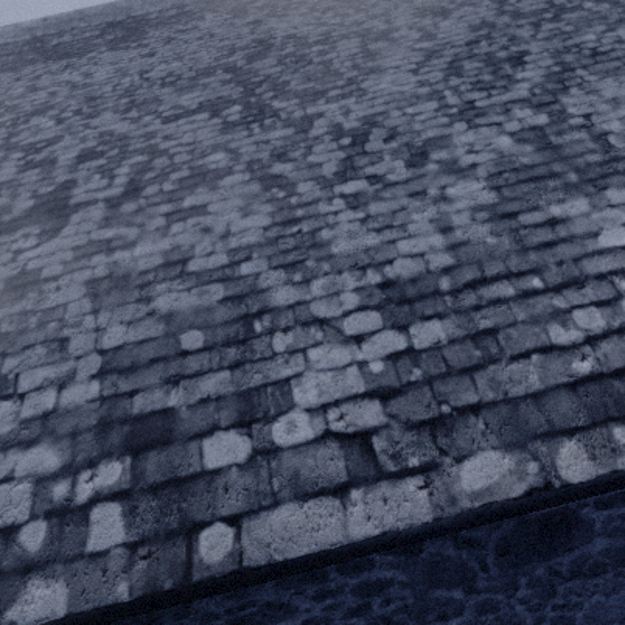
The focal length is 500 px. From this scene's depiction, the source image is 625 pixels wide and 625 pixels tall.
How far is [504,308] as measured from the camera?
416cm

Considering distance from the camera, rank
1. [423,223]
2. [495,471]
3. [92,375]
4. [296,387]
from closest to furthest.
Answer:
[495,471] → [296,387] → [92,375] → [423,223]

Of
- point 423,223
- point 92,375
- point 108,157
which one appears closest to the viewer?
point 92,375

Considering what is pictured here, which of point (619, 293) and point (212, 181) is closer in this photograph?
point (619, 293)

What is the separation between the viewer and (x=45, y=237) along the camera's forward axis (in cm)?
539

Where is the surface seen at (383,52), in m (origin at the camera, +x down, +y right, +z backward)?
(-3.61, 0.98, -6.43)

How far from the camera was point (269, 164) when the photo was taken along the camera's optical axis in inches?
216

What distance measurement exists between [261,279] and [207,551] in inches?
86.1

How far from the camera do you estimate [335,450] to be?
3.78 metres

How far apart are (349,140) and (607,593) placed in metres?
4.62

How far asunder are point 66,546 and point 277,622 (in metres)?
1.56

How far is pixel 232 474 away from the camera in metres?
3.80

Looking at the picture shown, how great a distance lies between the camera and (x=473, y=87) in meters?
5.67

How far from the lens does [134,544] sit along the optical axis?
3646 mm

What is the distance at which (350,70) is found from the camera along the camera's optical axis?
6.30m

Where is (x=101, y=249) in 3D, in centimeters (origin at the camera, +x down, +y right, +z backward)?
(-68, -217, -514)

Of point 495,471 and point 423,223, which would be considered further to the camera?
point 423,223

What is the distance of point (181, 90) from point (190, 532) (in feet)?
18.4

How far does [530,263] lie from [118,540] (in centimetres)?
386

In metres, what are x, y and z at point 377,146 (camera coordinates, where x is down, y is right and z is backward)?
(-1.87, 0.73, -5.36)

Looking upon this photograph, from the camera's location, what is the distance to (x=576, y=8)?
20.7ft

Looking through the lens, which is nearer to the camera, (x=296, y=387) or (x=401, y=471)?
(x=401, y=471)

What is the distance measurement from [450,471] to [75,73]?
7.79 m
